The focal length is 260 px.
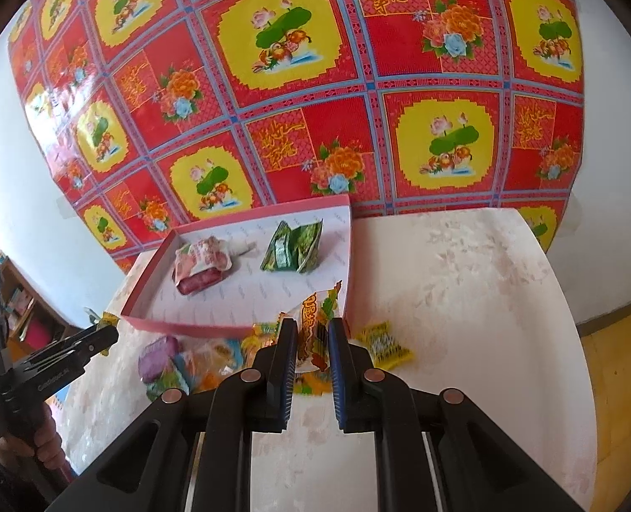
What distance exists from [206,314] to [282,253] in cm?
11.1

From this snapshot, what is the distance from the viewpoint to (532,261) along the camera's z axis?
19.5 cm

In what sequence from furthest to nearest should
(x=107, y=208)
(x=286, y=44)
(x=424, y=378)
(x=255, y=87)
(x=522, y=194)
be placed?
(x=107, y=208), (x=522, y=194), (x=255, y=87), (x=286, y=44), (x=424, y=378)

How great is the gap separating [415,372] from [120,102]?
17.42 inches

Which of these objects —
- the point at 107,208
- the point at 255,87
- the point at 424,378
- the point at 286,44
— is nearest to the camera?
the point at 424,378

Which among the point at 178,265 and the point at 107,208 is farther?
the point at 107,208

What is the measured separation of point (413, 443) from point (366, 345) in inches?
5.60

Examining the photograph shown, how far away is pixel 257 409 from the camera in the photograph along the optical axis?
0.207 ft

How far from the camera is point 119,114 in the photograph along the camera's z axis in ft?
0.76

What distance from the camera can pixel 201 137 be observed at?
0.867 feet

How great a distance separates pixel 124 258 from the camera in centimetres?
45.3

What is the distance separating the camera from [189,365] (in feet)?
0.64

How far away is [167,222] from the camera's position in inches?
14.52

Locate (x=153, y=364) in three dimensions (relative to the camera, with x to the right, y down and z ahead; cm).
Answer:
(-16.7, 11.2, 21.1)

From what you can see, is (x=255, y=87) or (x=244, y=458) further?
(x=255, y=87)

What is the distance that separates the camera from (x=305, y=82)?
0.21m

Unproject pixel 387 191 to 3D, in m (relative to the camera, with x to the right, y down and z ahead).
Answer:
(0.085, -0.077, 0.293)

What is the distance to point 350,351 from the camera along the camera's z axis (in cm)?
8.8

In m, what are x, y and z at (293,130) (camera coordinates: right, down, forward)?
(-0.023, -0.135, 0.253)

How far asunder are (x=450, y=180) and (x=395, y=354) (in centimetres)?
21.1

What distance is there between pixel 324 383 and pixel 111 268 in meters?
0.63

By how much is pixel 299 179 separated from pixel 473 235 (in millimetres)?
209

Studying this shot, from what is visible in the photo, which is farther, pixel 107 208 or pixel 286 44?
pixel 107 208
